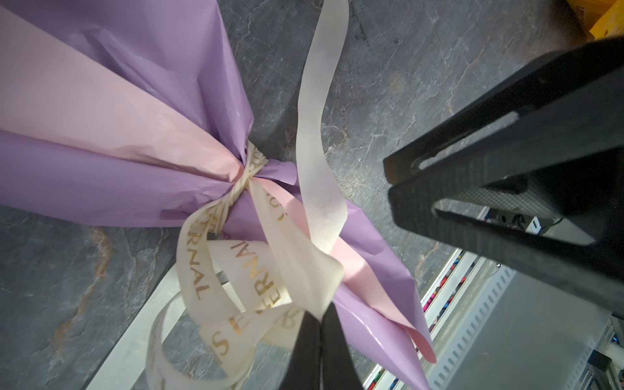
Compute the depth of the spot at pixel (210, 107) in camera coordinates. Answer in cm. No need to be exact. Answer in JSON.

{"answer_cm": 12}

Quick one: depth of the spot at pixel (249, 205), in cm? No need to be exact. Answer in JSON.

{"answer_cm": 12}

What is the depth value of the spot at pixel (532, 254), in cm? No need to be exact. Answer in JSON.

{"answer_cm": 7}

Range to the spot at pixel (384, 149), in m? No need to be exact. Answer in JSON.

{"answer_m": 0.21}

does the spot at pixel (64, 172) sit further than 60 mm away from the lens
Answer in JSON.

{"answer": true}

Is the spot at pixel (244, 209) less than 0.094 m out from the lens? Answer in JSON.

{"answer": false}

